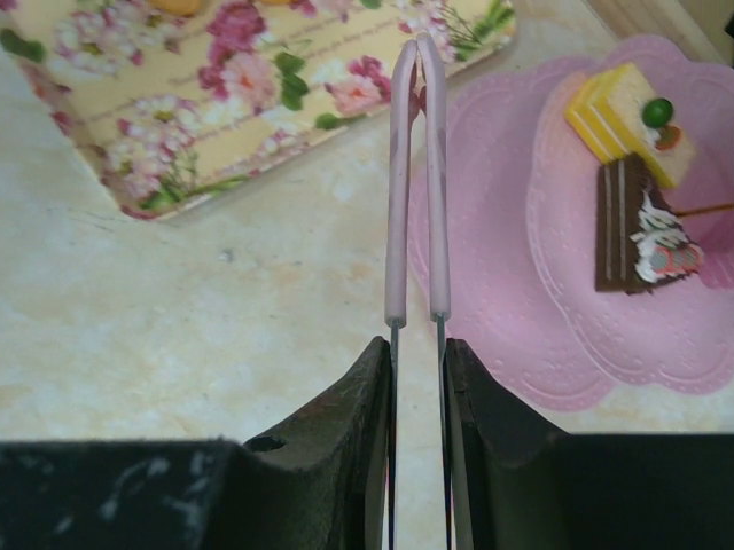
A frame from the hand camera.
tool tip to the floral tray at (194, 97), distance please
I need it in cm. roughly 24.7 cm
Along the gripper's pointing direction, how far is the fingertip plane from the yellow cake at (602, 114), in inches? roughly 5.5 in
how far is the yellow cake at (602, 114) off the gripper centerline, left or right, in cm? 8.7 cm right
